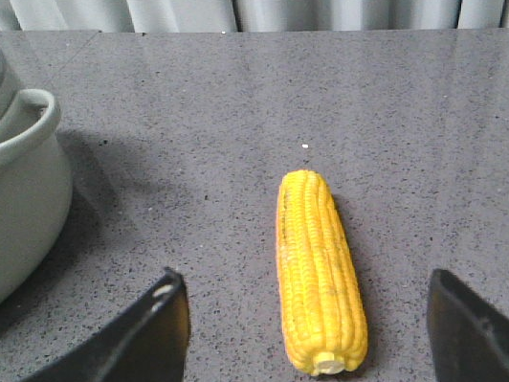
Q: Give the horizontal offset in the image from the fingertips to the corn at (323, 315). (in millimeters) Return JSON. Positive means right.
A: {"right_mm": 11}
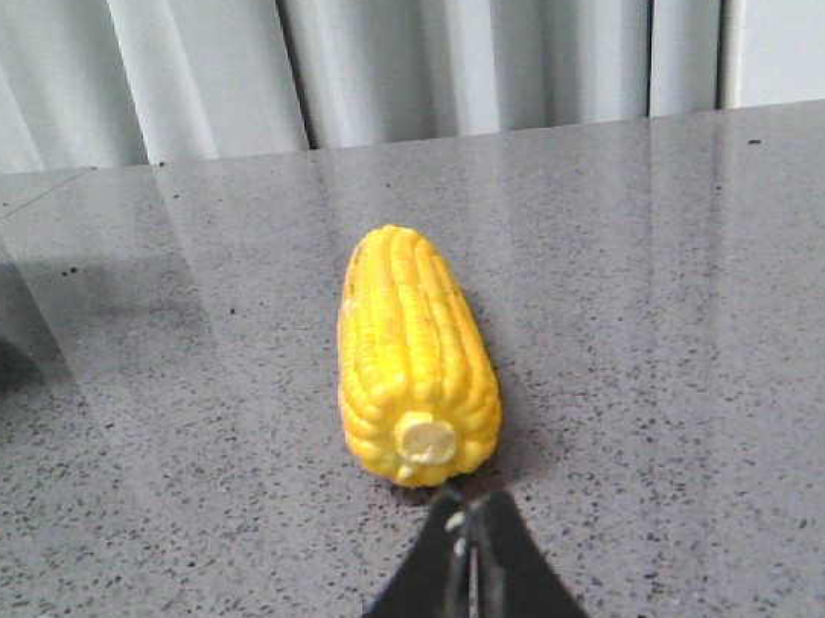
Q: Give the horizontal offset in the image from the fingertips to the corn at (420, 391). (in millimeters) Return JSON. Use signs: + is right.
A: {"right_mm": -14}
